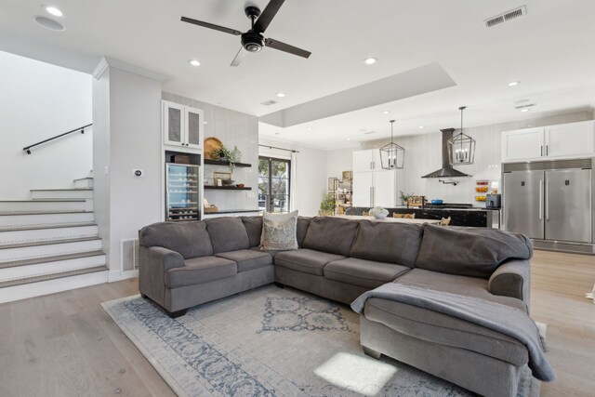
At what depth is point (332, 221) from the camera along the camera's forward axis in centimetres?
374

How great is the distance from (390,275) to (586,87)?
4.89 meters

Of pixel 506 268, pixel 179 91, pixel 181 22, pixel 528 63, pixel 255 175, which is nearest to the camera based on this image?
pixel 506 268

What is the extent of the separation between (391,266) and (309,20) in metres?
2.59

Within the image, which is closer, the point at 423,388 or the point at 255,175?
the point at 423,388

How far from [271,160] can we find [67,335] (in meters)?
6.69

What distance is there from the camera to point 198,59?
361 cm

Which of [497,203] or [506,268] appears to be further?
[497,203]

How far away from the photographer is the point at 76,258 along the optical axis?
12.1 ft

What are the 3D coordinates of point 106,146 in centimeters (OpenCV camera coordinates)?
(-258, -70, 383)

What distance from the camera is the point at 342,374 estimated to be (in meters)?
1.82

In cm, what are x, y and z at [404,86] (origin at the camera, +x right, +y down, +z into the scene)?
(187, -195, 494)

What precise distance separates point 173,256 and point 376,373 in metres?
2.00

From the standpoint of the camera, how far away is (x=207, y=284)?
111 inches

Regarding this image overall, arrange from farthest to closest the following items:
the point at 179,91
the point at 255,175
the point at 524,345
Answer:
the point at 255,175, the point at 179,91, the point at 524,345

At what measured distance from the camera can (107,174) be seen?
3.79 metres

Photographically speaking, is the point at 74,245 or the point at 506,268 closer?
the point at 506,268

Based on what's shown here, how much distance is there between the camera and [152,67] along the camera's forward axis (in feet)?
12.6

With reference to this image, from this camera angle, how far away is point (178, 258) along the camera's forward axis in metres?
2.74

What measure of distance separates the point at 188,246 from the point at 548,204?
680 cm

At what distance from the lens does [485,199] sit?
6.64 m

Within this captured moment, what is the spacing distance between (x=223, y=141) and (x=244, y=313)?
365cm

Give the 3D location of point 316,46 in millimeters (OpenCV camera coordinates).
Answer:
(222, -1765, 3297)
